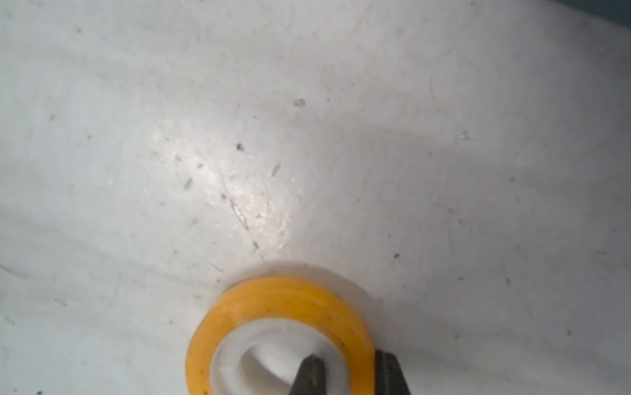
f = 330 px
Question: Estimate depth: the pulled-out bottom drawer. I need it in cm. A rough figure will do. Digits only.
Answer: not in frame

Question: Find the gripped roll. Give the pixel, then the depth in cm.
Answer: 282,294, 9 centimeters

